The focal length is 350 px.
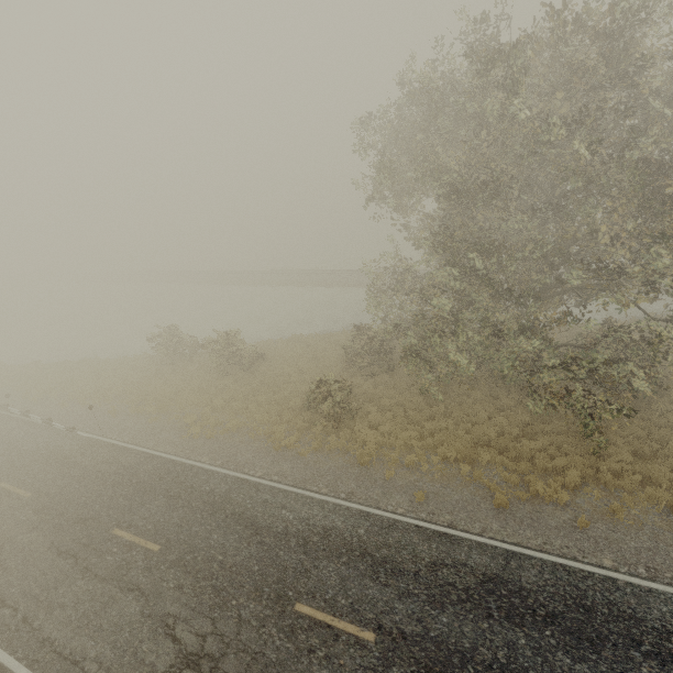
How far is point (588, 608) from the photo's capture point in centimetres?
905

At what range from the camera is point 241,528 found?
12142 millimetres

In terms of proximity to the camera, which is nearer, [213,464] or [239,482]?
[239,482]

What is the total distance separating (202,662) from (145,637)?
6.15ft

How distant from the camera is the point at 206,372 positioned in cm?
2394

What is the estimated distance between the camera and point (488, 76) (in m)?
9.84

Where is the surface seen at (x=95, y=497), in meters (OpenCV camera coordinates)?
(-9.67, 6.43, 14.10)

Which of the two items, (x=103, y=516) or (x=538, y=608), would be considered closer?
(x=538, y=608)

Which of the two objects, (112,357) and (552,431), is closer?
(552,431)

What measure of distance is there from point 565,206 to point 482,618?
12.7 m

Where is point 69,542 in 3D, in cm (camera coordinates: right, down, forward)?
(-931, 718, 1230)

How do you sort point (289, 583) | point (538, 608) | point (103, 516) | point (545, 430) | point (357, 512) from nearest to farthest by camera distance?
point (538, 608)
point (289, 583)
point (357, 512)
point (103, 516)
point (545, 430)

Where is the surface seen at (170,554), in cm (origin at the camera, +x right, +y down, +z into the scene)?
(-538, 707, 1148)

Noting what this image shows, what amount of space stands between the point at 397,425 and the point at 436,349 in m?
3.88

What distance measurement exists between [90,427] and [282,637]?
1599 centimetres

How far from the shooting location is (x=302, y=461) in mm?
15156

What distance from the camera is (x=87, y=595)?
34.7ft

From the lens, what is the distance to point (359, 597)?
9.76 metres

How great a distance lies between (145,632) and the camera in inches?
375

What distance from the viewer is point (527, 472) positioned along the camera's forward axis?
13.2 metres

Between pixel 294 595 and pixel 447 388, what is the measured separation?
12075 mm

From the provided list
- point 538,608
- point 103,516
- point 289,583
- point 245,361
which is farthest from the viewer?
point 245,361
